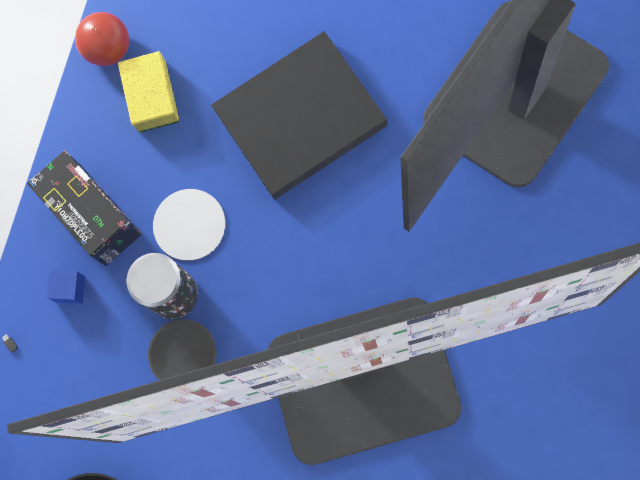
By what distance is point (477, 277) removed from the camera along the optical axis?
1433 mm

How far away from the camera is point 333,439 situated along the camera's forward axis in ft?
4.58

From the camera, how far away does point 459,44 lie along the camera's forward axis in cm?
149.9

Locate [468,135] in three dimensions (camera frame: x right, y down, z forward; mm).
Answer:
(172, -121, 1288)

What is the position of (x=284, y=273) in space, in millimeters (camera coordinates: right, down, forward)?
(-46, 44, 1455)

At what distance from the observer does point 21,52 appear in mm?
2371

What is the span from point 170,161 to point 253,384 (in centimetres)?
50.5

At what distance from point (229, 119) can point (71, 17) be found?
1042mm

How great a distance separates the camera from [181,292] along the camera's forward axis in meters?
1.36

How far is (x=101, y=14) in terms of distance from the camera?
1.49 metres

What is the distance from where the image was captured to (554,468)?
1.38m

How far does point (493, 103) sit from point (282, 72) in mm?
311

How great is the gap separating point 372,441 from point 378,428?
0.02 metres

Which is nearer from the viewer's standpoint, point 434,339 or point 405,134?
point 434,339

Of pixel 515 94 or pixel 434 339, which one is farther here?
pixel 515 94

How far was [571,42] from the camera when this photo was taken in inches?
58.10

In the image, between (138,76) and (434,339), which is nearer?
(434,339)
